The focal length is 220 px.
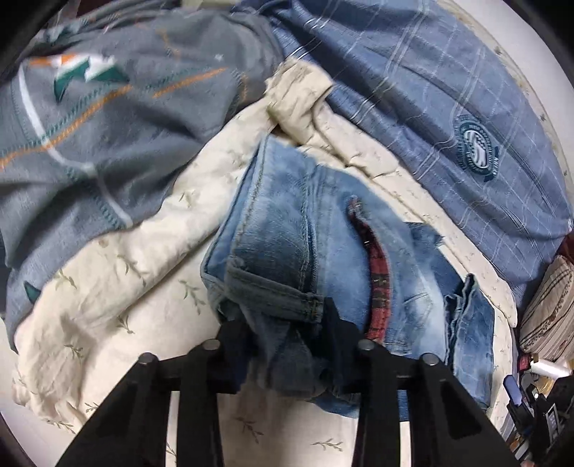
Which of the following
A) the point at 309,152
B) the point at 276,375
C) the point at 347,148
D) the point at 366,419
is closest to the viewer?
the point at 366,419

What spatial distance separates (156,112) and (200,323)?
0.541 feet

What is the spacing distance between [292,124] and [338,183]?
117mm

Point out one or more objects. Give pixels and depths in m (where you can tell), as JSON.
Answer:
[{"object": "jeans", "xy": [298, 252], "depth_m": 0.121}, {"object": "grey quilt", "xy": [108, 126]}]

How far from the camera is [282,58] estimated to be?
0.874 ft

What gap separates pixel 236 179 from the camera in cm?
18.9

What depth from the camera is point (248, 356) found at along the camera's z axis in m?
0.087

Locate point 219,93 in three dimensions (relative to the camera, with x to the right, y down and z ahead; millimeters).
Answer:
(-63, -145, 165)

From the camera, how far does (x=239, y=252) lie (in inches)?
4.04

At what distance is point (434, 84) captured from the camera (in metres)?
0.266

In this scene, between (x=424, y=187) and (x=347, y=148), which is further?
(x=424, y=187)

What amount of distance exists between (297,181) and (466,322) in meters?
0.277

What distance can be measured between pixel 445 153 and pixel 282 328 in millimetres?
429

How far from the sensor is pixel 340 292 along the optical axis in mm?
131

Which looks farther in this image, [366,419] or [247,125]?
[247,125]

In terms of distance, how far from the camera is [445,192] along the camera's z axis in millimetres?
346

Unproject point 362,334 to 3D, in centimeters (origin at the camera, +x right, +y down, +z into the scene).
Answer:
(3.2, 3.7, 8.3)

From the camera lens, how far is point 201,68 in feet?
0.484
